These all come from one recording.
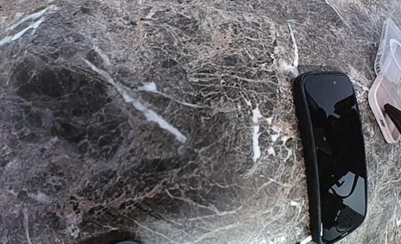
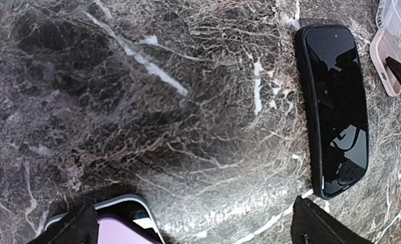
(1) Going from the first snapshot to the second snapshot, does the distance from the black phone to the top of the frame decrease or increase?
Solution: Decrease
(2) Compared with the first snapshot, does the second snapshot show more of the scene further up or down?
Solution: Down
